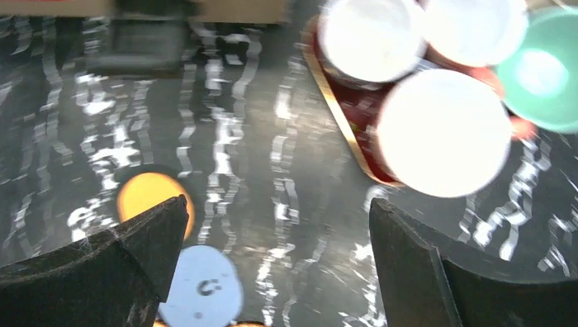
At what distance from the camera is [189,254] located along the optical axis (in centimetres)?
34.4

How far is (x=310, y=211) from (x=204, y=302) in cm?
13.5

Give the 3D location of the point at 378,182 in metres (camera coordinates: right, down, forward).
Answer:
(0.085, 0.019, 0.339)

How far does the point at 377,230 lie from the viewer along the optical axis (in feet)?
0.439

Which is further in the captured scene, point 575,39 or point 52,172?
point 52,172

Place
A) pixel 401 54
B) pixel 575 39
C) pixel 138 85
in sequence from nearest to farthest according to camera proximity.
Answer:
pixel 401 54 → pixel 575 39 → pixel 138 85

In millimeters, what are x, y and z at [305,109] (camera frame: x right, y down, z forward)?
(16, -51, 340)

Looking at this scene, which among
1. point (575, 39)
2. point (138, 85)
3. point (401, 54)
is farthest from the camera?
point (138, 85)

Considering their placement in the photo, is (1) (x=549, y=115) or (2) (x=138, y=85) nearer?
(1) (x=549, y=115)

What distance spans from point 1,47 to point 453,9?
0.409 meters

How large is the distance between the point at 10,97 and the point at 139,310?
0.352 metres

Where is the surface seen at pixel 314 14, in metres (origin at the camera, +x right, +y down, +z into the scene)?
(0.024, -0.141, 0.338)

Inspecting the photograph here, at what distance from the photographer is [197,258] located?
1.129 ft

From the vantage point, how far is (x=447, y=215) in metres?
0.337

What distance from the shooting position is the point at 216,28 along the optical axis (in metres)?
0.341

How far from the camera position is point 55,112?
348 mm

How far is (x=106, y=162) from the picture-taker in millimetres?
347

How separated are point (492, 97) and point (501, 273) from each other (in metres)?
0.196

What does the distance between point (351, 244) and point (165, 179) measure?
188 mm

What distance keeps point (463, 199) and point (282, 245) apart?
6.98 inches

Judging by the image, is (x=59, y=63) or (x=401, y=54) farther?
(x=59, y=63)

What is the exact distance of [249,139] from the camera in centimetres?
34.2

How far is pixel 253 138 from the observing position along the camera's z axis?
342 millimetres
